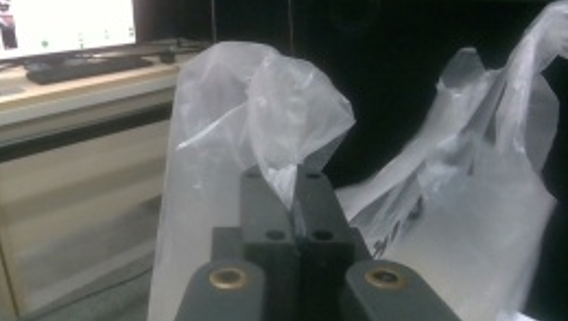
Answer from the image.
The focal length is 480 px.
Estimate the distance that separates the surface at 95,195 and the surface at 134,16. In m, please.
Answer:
0.74 metres
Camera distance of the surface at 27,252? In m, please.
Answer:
1.81 metres
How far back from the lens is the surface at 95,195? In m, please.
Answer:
1.64 metres
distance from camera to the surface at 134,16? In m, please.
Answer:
1.86 metres
